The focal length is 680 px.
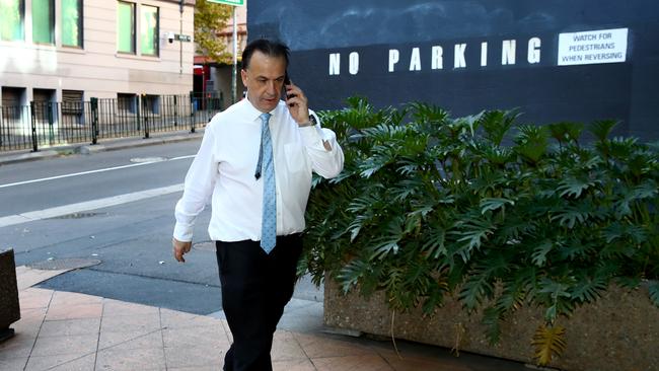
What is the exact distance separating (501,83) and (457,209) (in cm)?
282

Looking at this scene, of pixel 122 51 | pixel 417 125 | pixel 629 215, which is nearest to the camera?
pixel 629 215

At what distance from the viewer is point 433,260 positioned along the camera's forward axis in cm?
420

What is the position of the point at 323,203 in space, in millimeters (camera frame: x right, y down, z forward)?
(-39, 123, 4754)

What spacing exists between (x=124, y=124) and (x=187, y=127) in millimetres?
2596

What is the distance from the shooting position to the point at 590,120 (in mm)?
6152

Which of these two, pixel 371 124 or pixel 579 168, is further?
pixel 371 124

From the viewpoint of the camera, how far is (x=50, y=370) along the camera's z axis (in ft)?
14.3

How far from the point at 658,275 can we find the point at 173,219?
733 centimetres

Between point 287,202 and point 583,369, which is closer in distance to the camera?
point 287,202

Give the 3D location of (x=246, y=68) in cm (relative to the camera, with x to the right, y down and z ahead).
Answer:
(-39, -56, 326)

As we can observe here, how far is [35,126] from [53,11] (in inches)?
240

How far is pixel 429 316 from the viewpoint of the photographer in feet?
14.5

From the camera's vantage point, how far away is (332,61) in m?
7.80

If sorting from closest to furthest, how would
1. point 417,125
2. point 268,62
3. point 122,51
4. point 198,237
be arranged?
point 268,62, point 417,125, point 198,237, point 122,51

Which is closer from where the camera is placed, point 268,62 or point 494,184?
point 268,62

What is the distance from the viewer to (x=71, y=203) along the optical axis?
38.8 feet

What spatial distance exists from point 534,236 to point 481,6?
132 inches

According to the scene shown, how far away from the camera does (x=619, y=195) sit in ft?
12.6

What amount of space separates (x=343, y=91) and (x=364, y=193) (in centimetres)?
352

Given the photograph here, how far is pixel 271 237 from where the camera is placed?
10.7 feet

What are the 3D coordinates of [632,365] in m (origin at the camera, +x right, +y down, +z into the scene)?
(1.76, 1.05, 3.97)

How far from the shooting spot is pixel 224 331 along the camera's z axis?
505 centimetres
